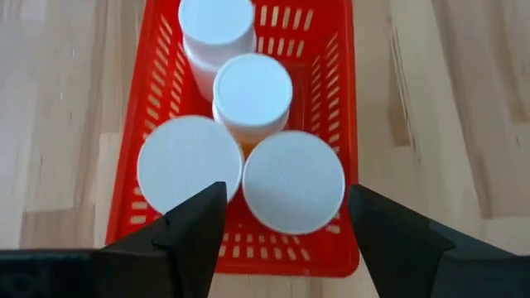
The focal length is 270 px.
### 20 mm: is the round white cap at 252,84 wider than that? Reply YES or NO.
YES

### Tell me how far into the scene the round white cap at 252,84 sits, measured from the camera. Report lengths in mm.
The depth is 119 mm.

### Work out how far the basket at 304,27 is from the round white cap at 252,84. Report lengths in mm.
About 77 mm apart.

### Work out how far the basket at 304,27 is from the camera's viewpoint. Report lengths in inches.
It's 6.7 in away.

